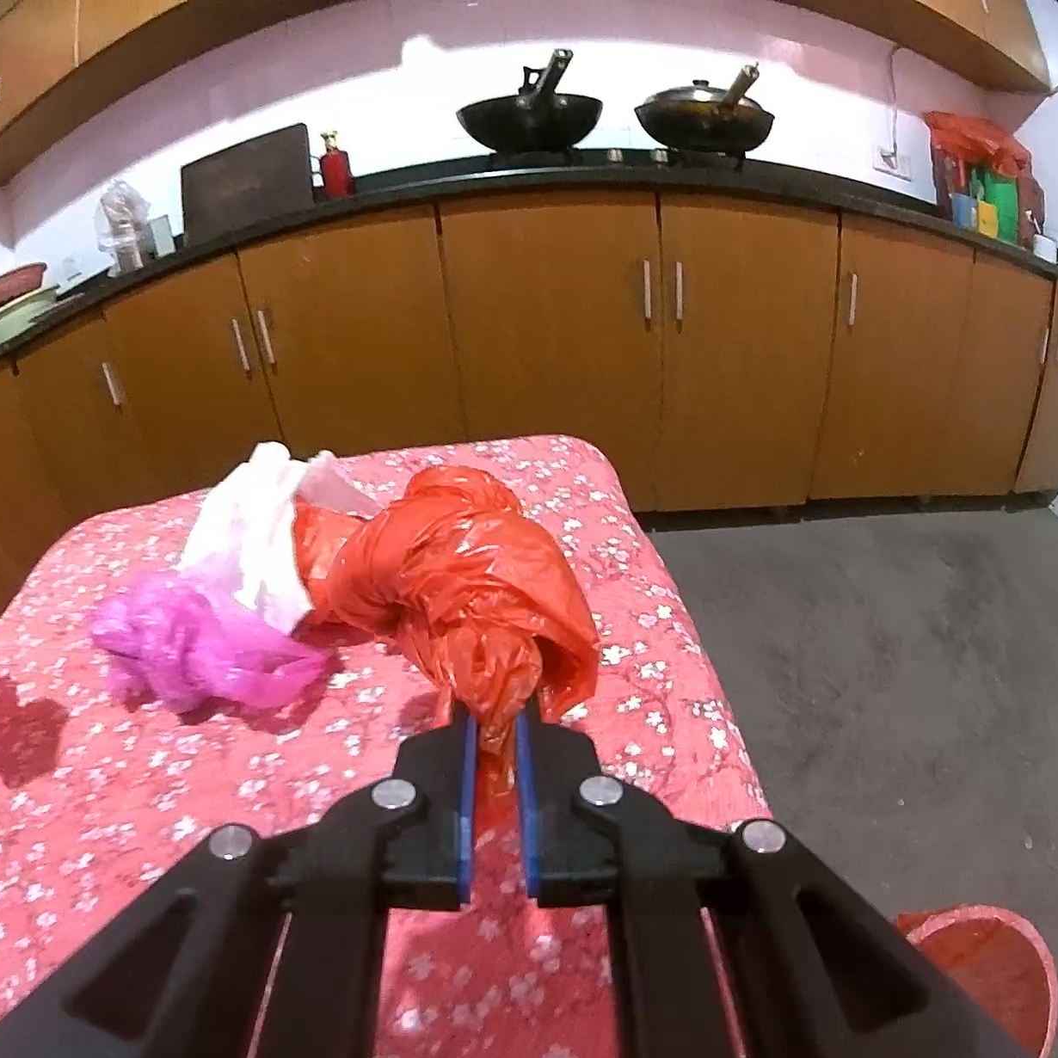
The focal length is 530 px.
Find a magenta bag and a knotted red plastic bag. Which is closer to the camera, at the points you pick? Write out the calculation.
Magenta bag: pixel (175, 642), depth ≈ 21.5 cm
Knotted red plastic bag: pixel (452, 576), depth ≈ 12.6 cm
Compare the depths: 12.6 < 21.5
Answer: knotted red plastic bag
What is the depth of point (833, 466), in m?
1.031
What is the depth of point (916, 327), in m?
0.795
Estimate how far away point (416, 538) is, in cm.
13.3
